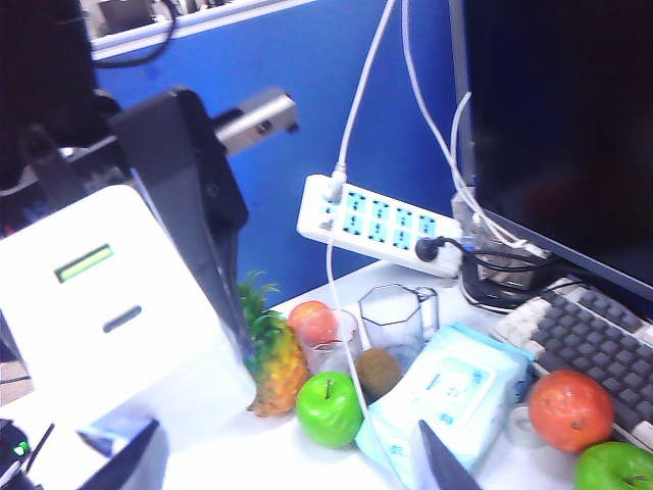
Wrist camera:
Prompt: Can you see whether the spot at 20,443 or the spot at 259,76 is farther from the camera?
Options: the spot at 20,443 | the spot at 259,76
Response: the spot at 259,76

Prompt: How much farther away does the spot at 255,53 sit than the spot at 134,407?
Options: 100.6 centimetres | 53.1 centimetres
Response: 53.1 centimetres

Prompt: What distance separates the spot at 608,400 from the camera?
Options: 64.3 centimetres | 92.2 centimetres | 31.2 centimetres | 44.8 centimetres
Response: 44.8 centimetres

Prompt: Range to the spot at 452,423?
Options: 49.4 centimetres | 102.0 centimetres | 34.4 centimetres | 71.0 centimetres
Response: 49.4 centimetres

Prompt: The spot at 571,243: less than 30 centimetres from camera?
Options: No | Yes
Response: No

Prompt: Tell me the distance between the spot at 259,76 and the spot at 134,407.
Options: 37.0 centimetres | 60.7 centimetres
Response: 60.7 centimetres

